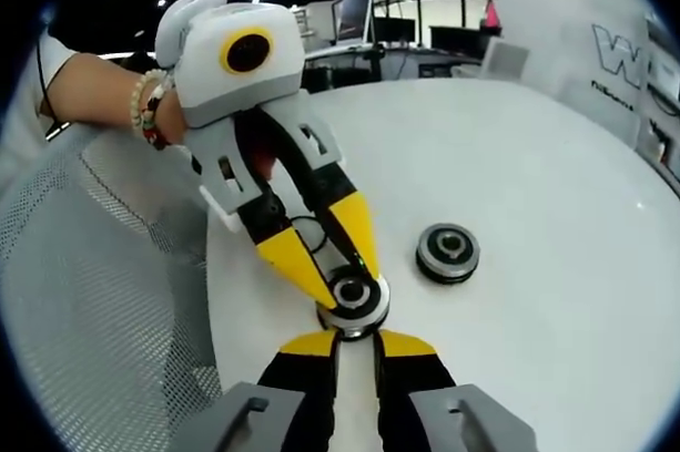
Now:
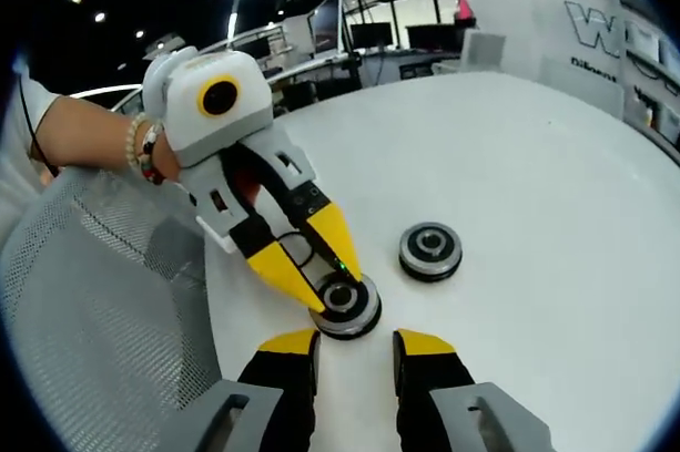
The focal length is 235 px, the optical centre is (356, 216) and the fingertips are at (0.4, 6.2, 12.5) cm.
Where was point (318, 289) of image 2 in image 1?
[329, 282]
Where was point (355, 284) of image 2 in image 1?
[370, 281]
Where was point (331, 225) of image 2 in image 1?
[354, 216]
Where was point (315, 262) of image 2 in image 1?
[327, 250]
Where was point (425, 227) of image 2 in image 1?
[446, 228]
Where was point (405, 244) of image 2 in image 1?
[424, 242]
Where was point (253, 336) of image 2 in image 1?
[252, 324]
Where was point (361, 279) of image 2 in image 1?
[378, 275]
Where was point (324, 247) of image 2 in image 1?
[344, 239]
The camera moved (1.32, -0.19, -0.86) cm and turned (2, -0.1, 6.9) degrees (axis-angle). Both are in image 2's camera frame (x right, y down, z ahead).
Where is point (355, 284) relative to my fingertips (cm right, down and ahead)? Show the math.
Same point in image 1: (370, 281)
Lens distortion: small
With the camera's turn undone = (370, 281) rotated by (-2, 0.1, -6.9) degrees = (379, 288)
Disparity in x = 379 - 355 = 24 px
Pixels from centre = 379 - 356 = 23 px
Depth = (focal length * move right - pixels from centre * move ahead) / disparity = (235 * 1.32 - 23 * (-0.86)) / 24 = (310.2 - (-19.78)) / 24 = 329.98 / 24 = 13.7 cm
Right of the camera = (x - centre x) * depth / focal length = (355 - 356) * 13.7 / 235 = -0.1 cm
Down from the camera = (y - centre y) * depth / focal length = (284 - 216) * 13.7 / 235 = 4.0 cm
Offset = (right, down, depth) - fingertips = (-0.1, 4.0, 13.7) - (0.4, 6.2, 12.5) = (-0.5, -2.2, 1.2) cm
Is that point where the fingertips would close? no
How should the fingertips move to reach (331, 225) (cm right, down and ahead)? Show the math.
Same point in image 1: (354, 216)
Lens distortion: small
With the camera's turn undone = (354, 216) rotated by (-2, 0.1, -6.9) degrees = (355, 224)
Disparity in x = 355 - 331 = 24 px
Pixels from centre = 355 - 356 = -1 px
Depth = (focal length * move right - pixels from centre * move ahead) / disparity = (235 * 1.32 - (-1) * (-0.86)) / 24 = (310.2 - 0.86) / 24 = 309.34 / 24 = 12.9 cm
Right of the camera = (x - centre x) * depth / focal length = (331 - 356) * 12.9 / 235 = -1.4 cm
Down from the camera = (y - centre y) * depth / focal length = (225 - 216) * 12.9 / 235 = 0.5 cm
Offset = (right, down, depth) - fingertips = (-1.4, 0.5, 12.9) - (0.4, 6.2, 12.5) = (-1.8, -5.7, 0.4) cm
Is that point where the fingertips would close? no
